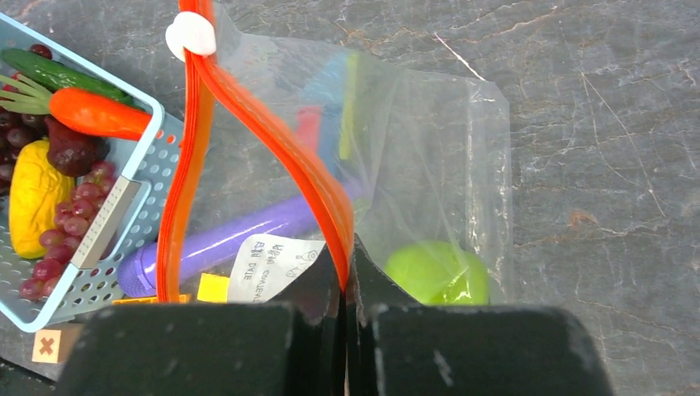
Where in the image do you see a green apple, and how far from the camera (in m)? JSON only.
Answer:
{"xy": [434, 272], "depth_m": 0.279}

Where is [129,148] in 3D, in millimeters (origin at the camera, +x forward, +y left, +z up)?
(385, 238, 55)

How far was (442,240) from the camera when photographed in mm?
292

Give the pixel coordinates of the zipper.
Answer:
(272, 132)

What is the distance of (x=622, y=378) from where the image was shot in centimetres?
25.4

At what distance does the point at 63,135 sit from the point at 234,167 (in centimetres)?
17.0

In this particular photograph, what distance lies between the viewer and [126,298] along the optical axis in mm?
327

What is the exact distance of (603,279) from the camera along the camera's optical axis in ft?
0.872

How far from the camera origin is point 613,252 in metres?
0.267

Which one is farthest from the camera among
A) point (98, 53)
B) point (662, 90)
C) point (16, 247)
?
point (98, 53)

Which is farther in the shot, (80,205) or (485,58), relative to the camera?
(80,205)

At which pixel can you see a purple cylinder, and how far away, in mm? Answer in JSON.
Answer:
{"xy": [222, 242], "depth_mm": 323}

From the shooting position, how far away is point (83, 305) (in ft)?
1.009

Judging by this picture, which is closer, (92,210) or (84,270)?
(84,270)

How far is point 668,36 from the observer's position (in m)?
0.282

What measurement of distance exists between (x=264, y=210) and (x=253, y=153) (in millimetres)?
71

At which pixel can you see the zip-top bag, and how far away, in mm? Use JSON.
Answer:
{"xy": [429, 148], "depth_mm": 308}

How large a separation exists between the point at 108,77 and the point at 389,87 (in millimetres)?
240

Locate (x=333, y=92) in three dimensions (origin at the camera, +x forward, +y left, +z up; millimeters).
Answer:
(322, 13, 96)

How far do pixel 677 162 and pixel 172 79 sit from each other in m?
0.468

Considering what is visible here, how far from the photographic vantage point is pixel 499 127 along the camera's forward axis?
300 millimetres
